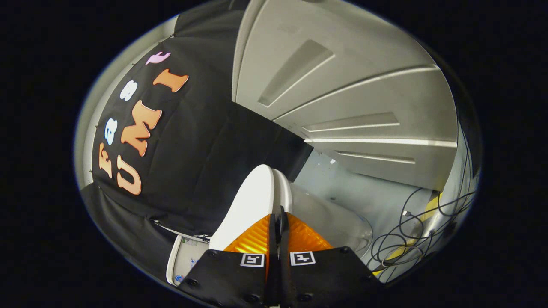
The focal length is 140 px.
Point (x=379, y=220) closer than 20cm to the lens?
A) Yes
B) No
B
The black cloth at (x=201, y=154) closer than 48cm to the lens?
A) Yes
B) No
B
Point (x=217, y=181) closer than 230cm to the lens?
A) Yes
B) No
A
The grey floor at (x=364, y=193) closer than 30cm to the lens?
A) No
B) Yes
A
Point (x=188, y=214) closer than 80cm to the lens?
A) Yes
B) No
B
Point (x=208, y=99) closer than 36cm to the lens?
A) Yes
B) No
B
